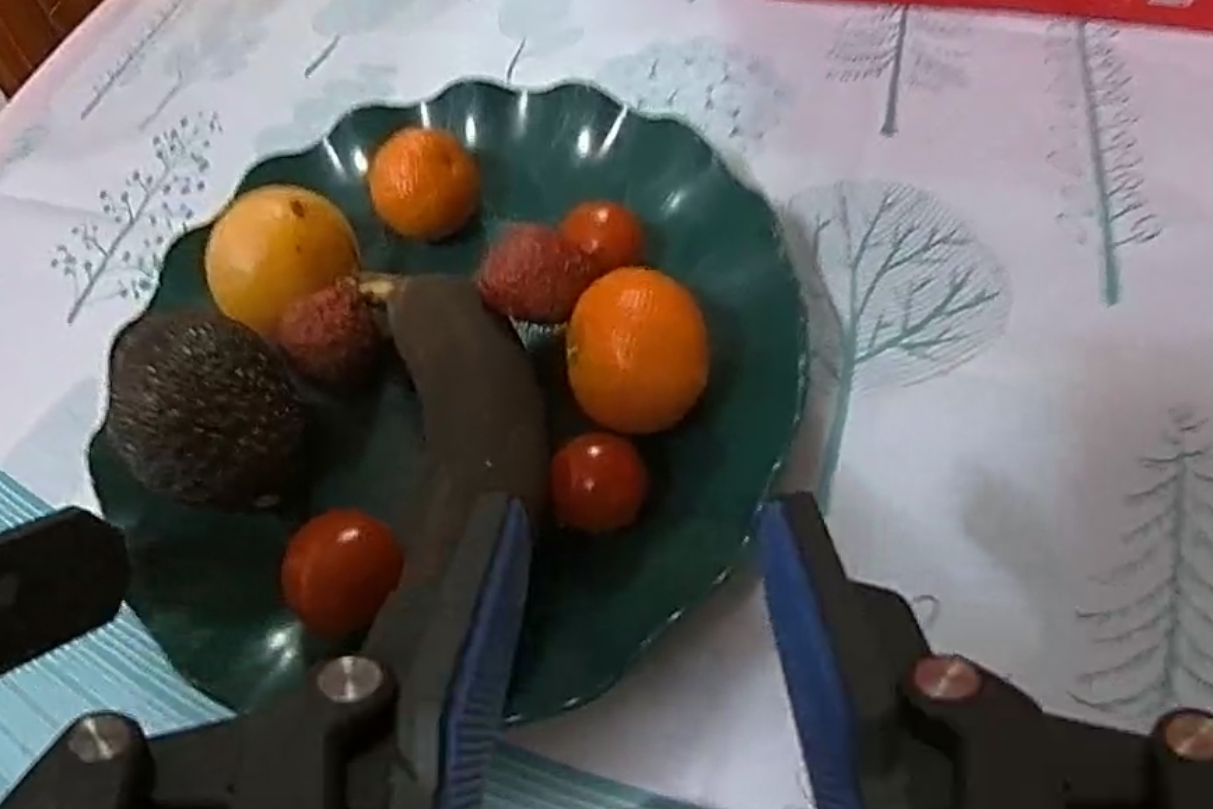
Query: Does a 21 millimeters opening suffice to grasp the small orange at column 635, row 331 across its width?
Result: No
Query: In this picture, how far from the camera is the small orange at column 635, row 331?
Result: Roughly 223 millimeters
